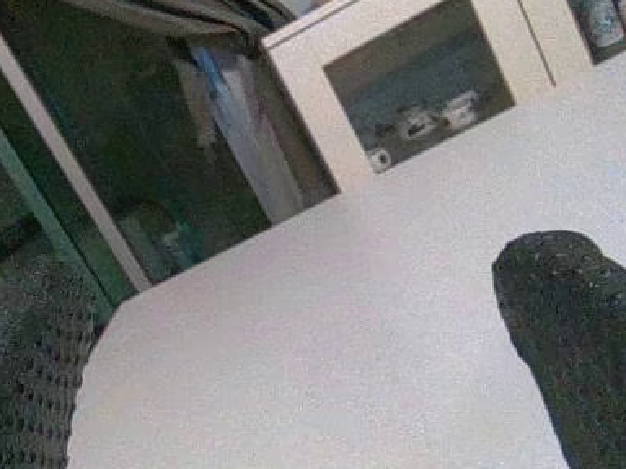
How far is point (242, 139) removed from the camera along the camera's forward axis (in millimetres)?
1306

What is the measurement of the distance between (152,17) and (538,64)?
656 mm

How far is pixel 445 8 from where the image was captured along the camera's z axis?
3.153 feet

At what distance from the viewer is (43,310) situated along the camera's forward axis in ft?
0.262

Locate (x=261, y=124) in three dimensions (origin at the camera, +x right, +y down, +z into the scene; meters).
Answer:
(-0.103, -0.217, 1.298)

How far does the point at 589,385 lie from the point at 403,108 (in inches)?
38.03

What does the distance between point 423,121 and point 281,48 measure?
255 mm

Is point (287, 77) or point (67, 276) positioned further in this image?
point (287, 77)

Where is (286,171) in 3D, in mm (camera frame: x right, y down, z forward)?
(-56, -126, 1325)

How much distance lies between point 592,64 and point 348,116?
389mm

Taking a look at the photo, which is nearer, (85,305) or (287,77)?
(85,305)

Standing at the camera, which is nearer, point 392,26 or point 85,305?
point 85,305

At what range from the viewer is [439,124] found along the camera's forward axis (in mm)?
1041

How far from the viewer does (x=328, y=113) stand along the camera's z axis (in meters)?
0.969

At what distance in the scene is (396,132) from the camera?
3.386 feet

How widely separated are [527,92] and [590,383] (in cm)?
100.0

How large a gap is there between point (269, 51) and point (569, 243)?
0.879 metres

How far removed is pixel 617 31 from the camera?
3.415ft

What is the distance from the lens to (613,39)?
1.045 m

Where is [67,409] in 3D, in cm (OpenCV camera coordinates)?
(-3.3, 2.3, 8.5)

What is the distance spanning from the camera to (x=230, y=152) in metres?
1.336
